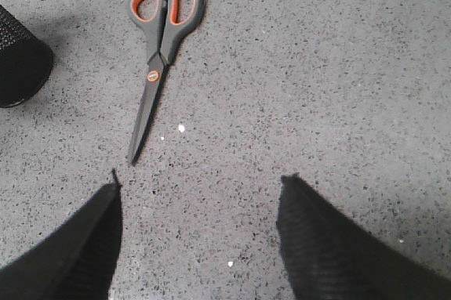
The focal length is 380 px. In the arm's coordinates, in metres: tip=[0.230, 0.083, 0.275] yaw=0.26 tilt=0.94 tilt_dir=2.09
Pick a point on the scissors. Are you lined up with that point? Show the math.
Scissors: at (164, 30)
Where the gripper would land if lowered straight down: (286, 272)
Gap right in the picture ≈ -0.081 m
Gap up in the picture ≈ 0.210 m
Picture right, in the arm's axes = (cos(yaw), sin(yaw)) = (cos(0.26), sin(0.26)) = (0.966, 0.257)
Picture up, in the arm's axes = (-sin(yaw), cos(yaw)) = (-0.257, 0.966)
Move = gap right * picture right + gap up * picture up = -0.081 * (0.966, 0.257) + 0.210 * (-0.257, 0.966) = (-0.132, 0.182) m
New position = tip + move = (0.230, 0.083) + (-0.132, 0.182) = (0.098, 0.265) m
Length of the move = sqrt((-0.132)^2 + 0.182^2) = 0.225 m
Lined up (within 0.02 m)? 0.225 >= 0.02, so no
